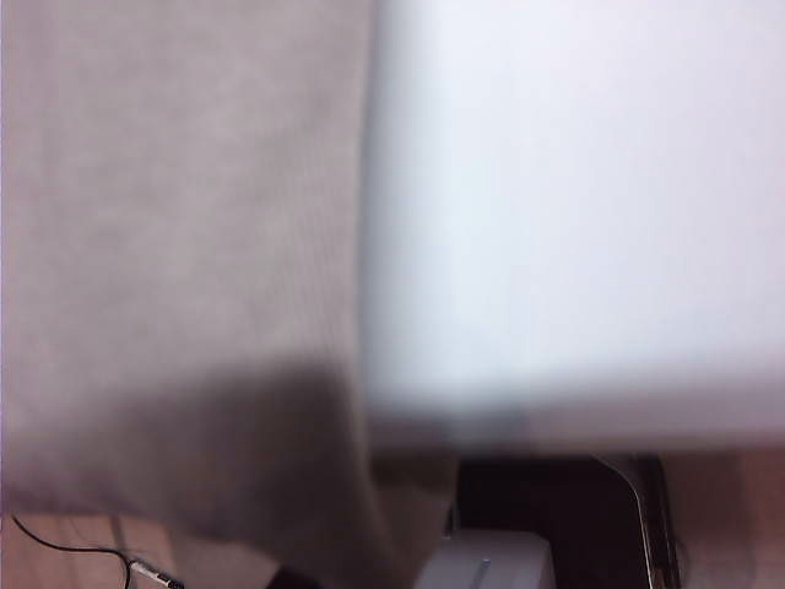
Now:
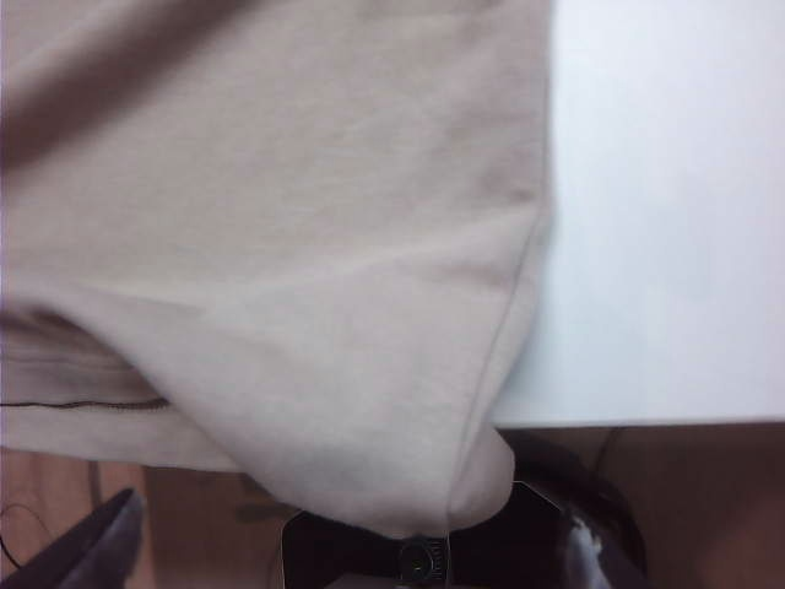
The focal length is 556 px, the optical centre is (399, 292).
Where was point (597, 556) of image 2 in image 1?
on the gripper
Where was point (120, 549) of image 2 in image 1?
on the gripper
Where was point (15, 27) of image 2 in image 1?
out of view
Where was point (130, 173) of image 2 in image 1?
out of view
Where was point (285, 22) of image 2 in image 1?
out of view
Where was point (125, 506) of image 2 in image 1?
on the gripper
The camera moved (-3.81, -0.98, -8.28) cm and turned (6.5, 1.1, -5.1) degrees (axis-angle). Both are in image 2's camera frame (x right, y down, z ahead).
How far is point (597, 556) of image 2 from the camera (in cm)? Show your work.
In image 1: it moves with the camera, so can't triangulate
Estimated depth ≈ 8.8 cm
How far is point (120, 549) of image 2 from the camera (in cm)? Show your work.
In image 1: it moves with the camera, so can't triangulate
Estimated depth ≈ 9.4 cm
